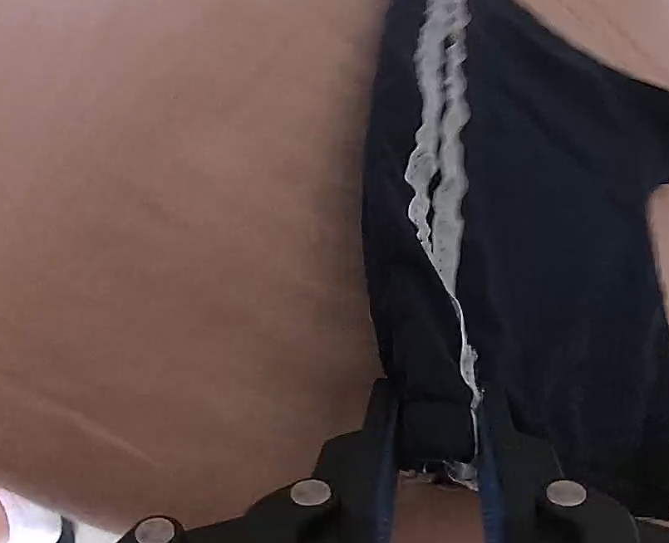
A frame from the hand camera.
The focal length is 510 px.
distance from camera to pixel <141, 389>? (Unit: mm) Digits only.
114
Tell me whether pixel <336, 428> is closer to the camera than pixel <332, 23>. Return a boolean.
true
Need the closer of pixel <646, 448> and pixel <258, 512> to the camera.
pixel <258, 512>
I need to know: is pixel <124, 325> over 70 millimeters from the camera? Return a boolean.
true
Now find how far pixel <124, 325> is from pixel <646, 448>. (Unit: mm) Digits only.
192
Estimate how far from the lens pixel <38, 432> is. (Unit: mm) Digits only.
99
